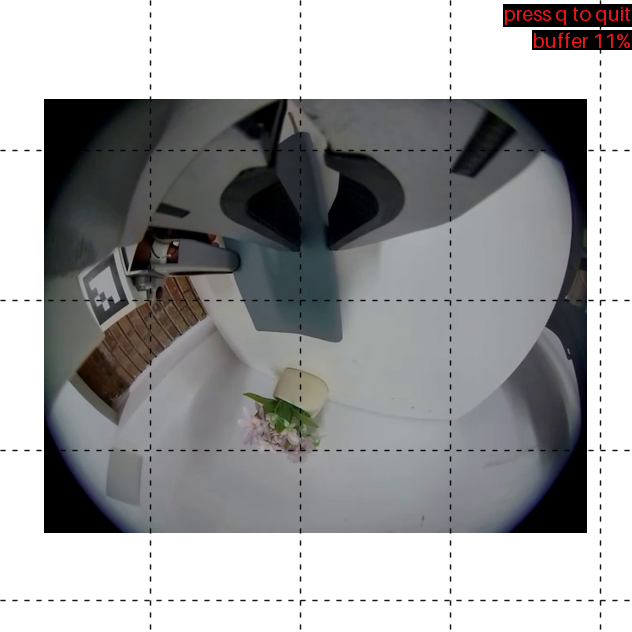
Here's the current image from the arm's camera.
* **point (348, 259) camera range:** 11.6 centimetres
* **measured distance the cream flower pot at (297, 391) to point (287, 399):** 2.9 centimetres
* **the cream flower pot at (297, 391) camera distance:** 25.1 centimetres
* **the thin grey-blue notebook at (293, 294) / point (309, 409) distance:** 23.3 centimetres
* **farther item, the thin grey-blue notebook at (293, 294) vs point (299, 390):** point (299, 390)
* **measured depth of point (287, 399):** 24.1 centimetres
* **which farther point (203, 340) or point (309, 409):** point (203, 340)
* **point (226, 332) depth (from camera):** 39.8 centimetres
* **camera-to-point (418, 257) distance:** 8.8 centimetres
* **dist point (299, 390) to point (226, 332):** 33.1 centimetres
